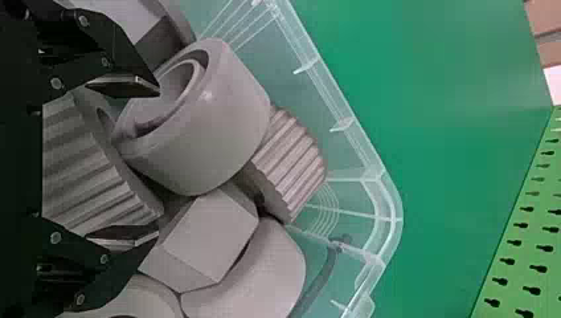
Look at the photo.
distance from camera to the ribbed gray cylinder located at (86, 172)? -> 13.8 cm
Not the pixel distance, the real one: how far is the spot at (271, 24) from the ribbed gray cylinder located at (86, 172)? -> 13.1 cm
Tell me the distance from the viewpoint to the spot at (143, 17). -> 17.7 cm
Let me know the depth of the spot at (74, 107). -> 13.5 cm
